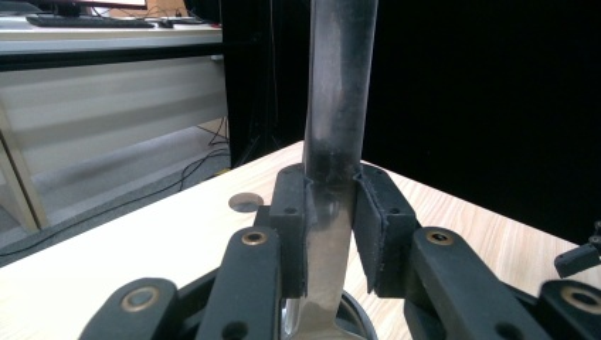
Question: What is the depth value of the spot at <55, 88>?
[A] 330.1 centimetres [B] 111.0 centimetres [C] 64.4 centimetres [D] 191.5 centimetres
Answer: [B] 111.0 centimetres

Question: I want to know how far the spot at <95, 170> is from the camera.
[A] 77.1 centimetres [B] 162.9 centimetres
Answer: [B] 162.9 centimetres

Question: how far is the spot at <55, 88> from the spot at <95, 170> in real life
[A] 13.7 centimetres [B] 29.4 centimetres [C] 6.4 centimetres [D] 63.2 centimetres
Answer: [D] 63.2 centimetres

